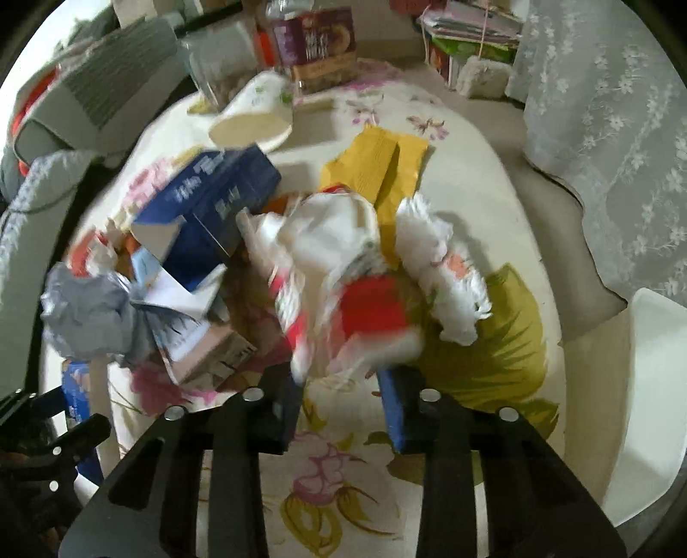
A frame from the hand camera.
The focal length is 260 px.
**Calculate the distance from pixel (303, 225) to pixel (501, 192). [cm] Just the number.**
17.0

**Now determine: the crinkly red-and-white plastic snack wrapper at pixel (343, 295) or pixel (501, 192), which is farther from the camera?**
pixel (501, 192)

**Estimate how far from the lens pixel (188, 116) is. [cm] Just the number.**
30.2

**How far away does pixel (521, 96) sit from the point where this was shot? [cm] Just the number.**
56.1

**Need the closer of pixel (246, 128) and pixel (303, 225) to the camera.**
pixel (303, 225)

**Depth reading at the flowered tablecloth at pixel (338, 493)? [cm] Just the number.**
11.2

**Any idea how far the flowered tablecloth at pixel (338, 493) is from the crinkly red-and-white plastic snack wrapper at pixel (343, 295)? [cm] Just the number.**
11.5

